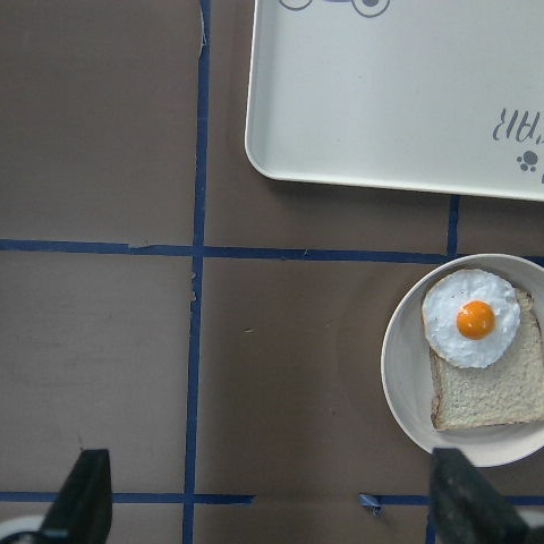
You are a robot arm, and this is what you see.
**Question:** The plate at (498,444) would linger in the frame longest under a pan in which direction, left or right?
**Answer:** right

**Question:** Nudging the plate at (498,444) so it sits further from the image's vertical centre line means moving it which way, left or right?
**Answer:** right

